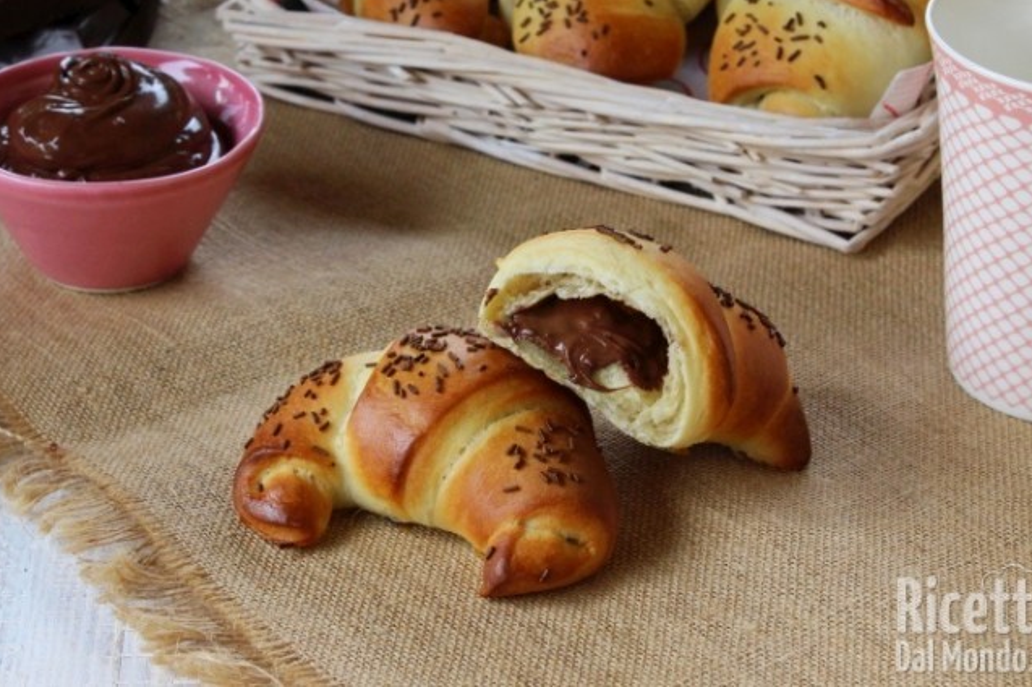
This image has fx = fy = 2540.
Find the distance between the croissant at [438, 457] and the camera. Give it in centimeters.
70.3 centimeters.
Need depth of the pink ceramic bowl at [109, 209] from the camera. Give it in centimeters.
80.1 centimeters.
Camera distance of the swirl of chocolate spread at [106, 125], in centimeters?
79.9 centimeters.
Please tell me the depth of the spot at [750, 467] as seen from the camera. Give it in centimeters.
74.3 centimeters.
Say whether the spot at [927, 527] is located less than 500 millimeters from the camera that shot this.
No.
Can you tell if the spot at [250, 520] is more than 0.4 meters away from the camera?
Yes.
